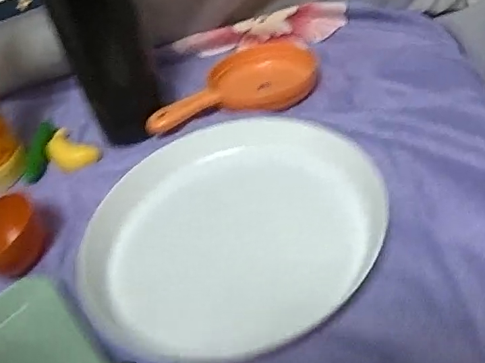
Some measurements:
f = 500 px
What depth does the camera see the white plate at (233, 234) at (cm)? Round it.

Depth: 30 cm.

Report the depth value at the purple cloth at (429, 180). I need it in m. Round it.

That's 0.31 m.

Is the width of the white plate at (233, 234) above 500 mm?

no

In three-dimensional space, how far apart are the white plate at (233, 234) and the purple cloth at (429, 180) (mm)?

Close to 128 mm.

